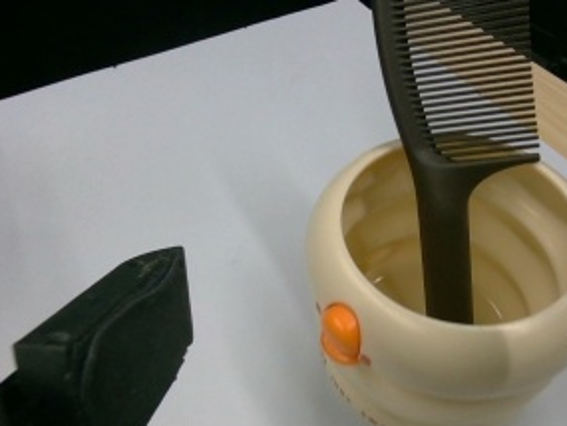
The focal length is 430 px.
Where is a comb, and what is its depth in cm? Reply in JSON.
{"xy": [452, 44], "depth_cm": 14.6}
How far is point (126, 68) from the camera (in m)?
0.380
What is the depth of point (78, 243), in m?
0.267
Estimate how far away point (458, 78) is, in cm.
14.9
